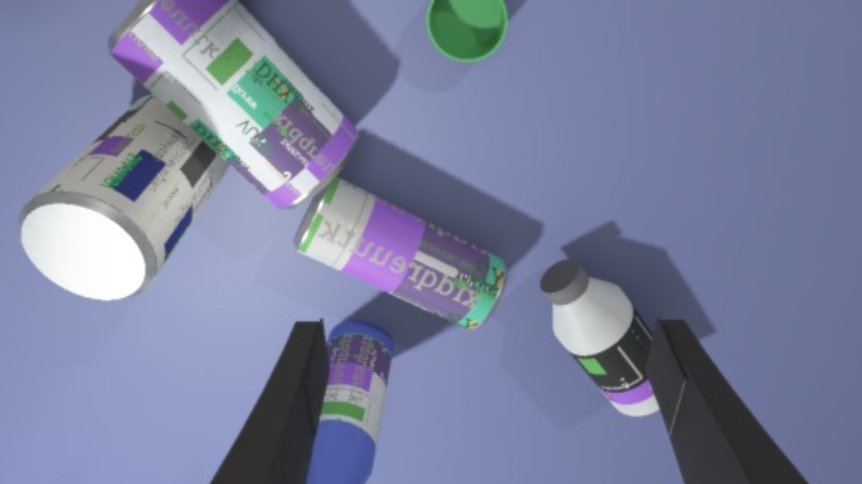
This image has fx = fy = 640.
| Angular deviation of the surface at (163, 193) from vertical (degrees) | 0 |
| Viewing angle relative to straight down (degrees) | 36 |
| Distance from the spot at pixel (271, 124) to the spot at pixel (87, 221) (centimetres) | 9.8 |
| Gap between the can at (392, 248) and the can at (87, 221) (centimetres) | 5.6 |
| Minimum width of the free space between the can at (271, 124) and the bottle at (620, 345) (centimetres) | 15.3 |
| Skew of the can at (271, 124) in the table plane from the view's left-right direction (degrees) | 51 |
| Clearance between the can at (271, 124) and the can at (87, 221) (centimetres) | 0.9 |
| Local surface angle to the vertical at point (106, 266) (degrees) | 90 |
